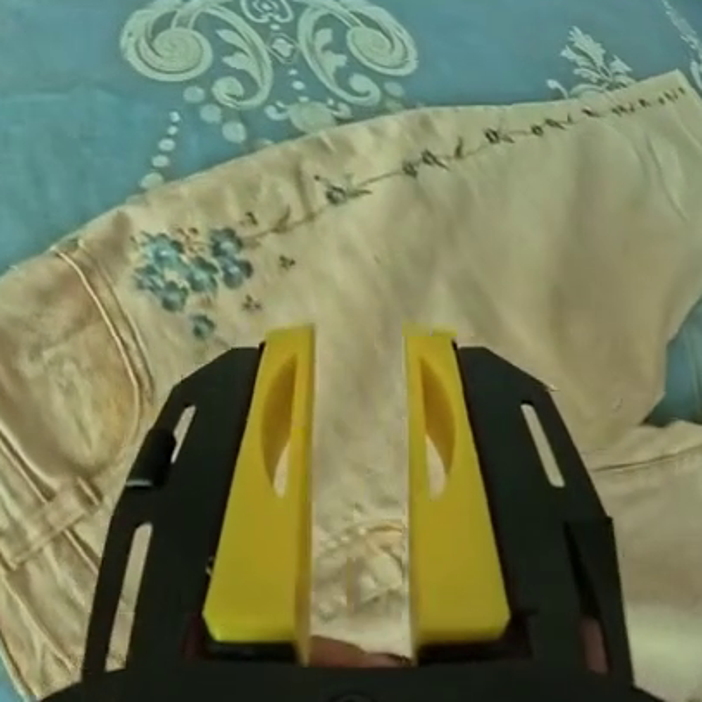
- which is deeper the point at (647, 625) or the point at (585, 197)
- The point at (585, 197)
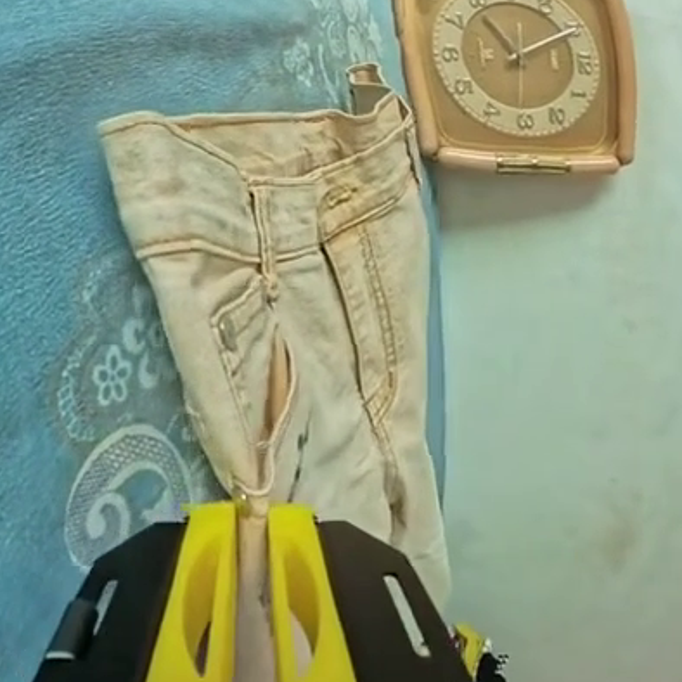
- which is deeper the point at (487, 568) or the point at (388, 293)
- The point at (487, 568)
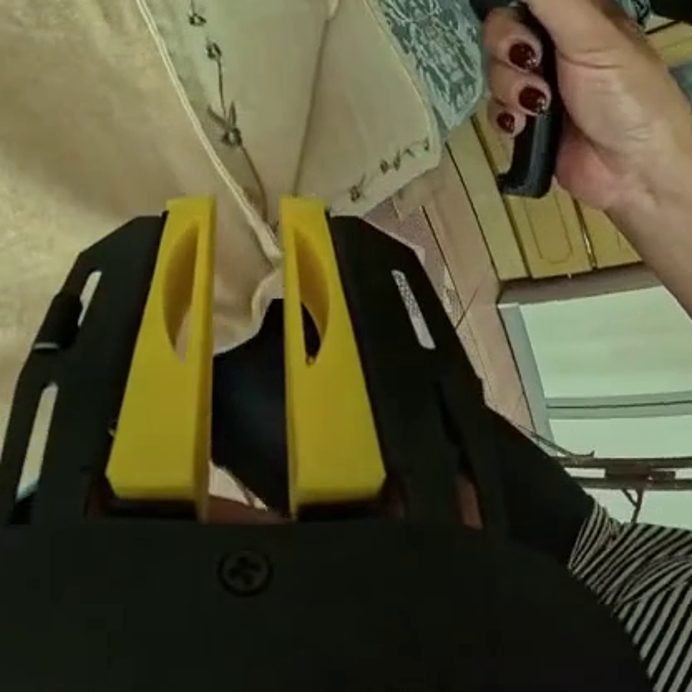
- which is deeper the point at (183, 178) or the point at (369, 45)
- The point at (369, 45)
